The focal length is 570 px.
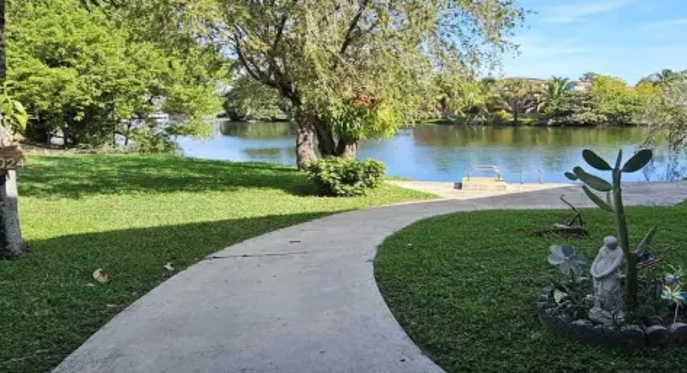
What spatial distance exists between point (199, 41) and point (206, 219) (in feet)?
15.5

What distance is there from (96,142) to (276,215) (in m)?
17.3

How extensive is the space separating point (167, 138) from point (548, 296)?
76.7ft

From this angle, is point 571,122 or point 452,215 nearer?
point 452,215

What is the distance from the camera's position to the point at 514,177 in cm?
1876

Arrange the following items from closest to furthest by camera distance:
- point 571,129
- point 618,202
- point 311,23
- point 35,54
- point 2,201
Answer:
point 618,202 < point 2,201 < point 311,23 < point 35,54 < point 571,129

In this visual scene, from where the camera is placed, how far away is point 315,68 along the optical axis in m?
9.77

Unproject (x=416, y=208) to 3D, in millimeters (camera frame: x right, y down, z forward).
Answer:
(1260, 349, 9299)

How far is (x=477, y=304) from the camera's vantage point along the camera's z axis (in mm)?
4035

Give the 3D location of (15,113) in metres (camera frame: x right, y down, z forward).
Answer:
(-2.79, -0.65, 5.46)

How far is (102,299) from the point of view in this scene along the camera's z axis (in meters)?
4.75

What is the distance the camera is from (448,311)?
3.95 meters

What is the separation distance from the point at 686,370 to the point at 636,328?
0.35 m

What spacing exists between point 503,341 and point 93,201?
27.7 ft

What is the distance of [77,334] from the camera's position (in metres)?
4.03

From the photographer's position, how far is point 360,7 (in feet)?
33.2

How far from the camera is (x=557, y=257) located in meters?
3.34

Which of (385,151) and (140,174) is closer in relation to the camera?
(140,174)

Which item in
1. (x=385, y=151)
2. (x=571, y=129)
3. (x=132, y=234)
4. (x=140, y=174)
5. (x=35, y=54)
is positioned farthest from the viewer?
(x=571, y=129)

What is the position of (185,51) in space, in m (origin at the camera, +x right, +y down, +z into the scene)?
(-2.98, -2.67, 11.65)

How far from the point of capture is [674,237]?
5656 mm

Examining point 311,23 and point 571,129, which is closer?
point 311,23

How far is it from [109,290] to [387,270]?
2.27m
